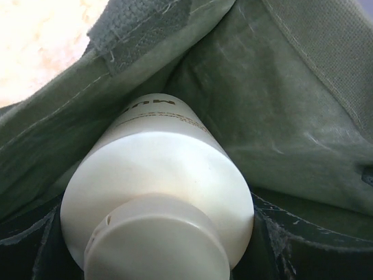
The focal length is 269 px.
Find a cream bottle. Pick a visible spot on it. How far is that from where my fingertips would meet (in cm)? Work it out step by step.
Where the fingertips would meet: pixel (158, 185), depth ≈ 14.9 cm
Cream bottle: pixel (153, 184), depth ≈ 8.7 cm
Ahead = object depth - fingertip depth = 8.7 - 14.9 = -6.2 cm
Right of the fingertips ≈ -0.2 cm
Down from the fingertips ≈ -0.8 cm
Total distance = sqrt(ahead^2 + right^2 + down^2) = sqrt((-6.2)^2 + (-0.2)^2 + (-0.8)^2) = 6.3 cm
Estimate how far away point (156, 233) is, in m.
0.073
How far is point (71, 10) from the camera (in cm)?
39.1
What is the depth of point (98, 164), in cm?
8.9
